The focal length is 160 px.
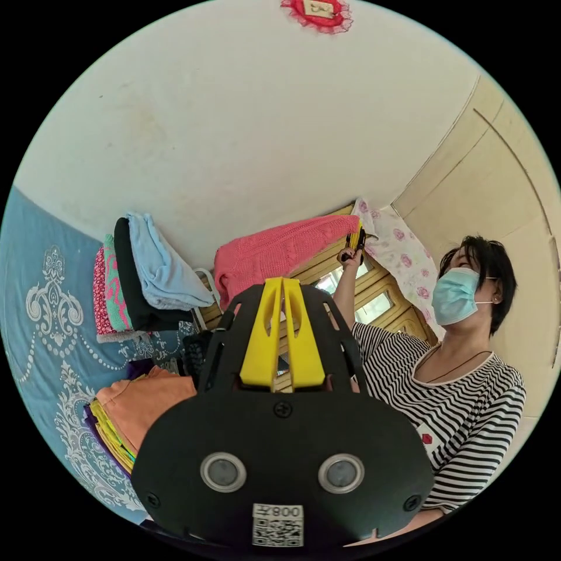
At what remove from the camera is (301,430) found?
0.134ft

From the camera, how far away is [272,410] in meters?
0.047

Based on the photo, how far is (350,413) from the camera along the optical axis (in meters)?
0.044

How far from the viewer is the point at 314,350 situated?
7.3 centimetres

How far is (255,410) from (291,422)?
0.50 inches

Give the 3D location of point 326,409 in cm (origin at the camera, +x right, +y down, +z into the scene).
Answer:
(1.5, 4.3, 4.6)

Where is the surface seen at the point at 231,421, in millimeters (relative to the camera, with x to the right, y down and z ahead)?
(-17, 45, 42)

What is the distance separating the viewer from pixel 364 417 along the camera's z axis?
4.2 cm

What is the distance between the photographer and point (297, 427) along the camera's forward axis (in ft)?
0.137

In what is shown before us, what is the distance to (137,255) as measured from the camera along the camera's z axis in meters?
0.447

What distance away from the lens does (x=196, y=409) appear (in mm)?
44

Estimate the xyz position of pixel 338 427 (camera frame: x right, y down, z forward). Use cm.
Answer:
(1.8, 4.7, 4.1)

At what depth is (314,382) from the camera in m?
0.062
